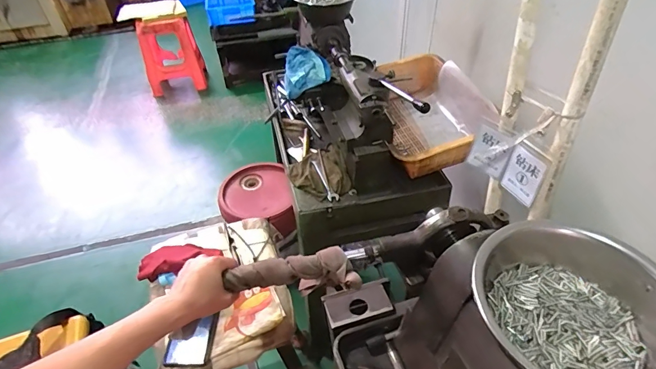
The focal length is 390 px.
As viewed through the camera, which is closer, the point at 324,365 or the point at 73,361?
the point at 73,361

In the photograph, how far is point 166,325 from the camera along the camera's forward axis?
444mm

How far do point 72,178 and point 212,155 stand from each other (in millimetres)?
742

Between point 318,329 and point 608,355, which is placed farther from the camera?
point 318,329

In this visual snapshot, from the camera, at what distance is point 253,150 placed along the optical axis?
232.9 centimetres

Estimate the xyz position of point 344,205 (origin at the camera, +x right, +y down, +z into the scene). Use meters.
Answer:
(0.038, 0.049, 0.899)

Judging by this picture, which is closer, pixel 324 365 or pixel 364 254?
pixel 364 254

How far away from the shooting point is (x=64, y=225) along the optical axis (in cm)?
189.4

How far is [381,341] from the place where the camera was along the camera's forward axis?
2.216 ft

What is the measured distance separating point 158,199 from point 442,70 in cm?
157.8

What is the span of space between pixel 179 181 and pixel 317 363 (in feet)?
4.174

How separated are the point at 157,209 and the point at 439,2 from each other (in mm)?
1617

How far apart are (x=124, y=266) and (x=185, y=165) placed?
75.2cm

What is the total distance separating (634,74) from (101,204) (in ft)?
7.081

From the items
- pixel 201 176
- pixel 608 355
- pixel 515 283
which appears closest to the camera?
pixel 608 355

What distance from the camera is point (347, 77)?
89.6 centimetres

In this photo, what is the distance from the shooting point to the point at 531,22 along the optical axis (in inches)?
20.42

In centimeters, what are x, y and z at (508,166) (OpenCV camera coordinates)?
(29.4, -2.9, 63.6)

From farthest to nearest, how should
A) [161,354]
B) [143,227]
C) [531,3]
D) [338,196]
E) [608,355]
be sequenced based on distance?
1. [143,227]
2. [338,196]
3. [161,354]
4. [531,3]
5. [608,355]

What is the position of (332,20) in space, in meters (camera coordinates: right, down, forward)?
(0.013, -0.436, 1.036)

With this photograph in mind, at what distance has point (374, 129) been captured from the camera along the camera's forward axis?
2.885 ft

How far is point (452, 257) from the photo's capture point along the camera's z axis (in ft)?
1.571

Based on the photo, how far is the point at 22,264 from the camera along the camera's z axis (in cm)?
164.4
